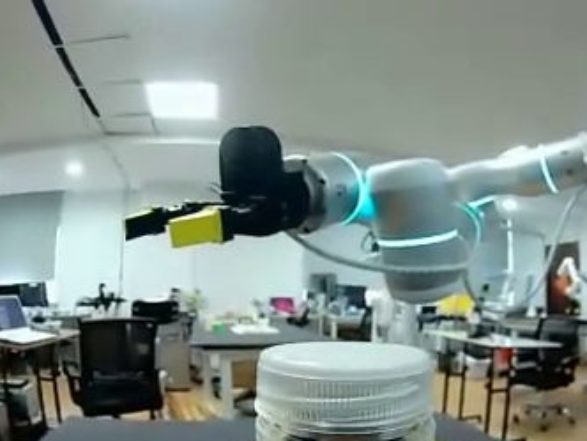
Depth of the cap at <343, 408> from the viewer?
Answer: 8 centimeters
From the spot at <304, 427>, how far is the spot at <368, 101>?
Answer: 281 centimeters
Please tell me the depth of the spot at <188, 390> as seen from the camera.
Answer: 285 centimeters
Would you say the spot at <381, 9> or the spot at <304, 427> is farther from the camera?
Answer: the spot at <381, 9>
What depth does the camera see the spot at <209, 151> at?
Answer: 329 centimeters
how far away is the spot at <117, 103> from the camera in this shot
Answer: 250 centimeters
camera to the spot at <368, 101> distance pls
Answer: 267 centimeters
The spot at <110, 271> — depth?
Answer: 363 centimeters
